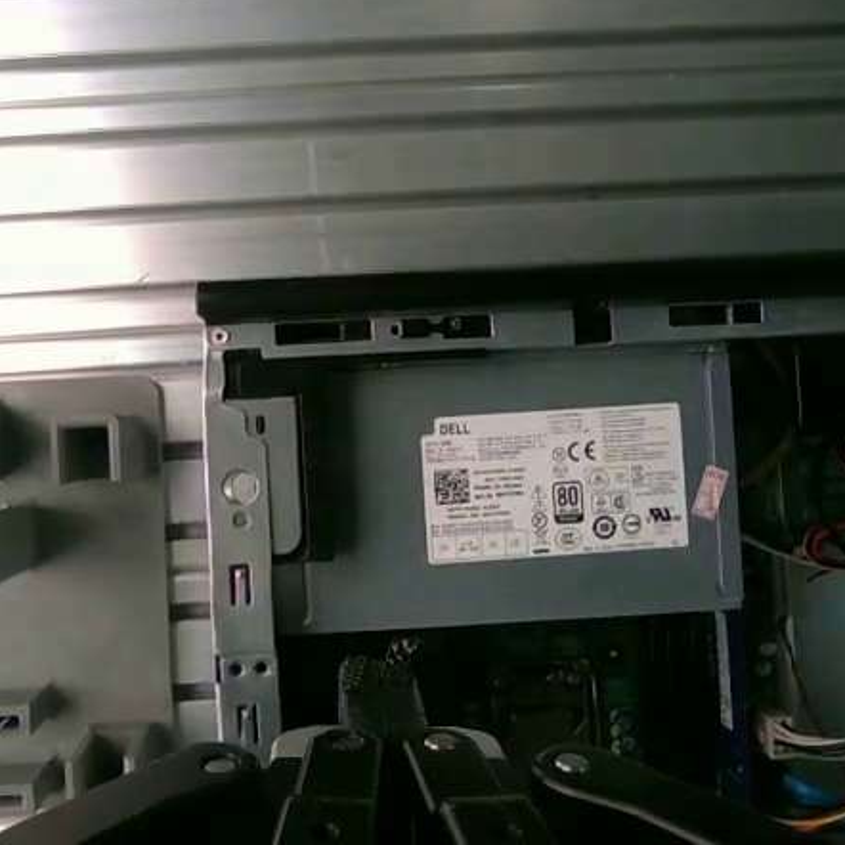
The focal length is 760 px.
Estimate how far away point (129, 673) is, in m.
0.364
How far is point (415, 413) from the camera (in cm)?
21.9
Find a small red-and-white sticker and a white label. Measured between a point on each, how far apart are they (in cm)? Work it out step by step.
Small red-and-white sticker: pixel (708, 499), depth ≈ 22.0 cm
White label: pixel (572, 480), depth ≈ 21.9 cm
Difference across the image ≈ 4.1 cm
Depth difference = 22.0 - 21.9 = 0.1 cm
Straight-line distance = √(difference across the image² + depth difference²) = √(4.1² + 0.1²) = 4.1 cm
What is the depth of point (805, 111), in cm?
38.5
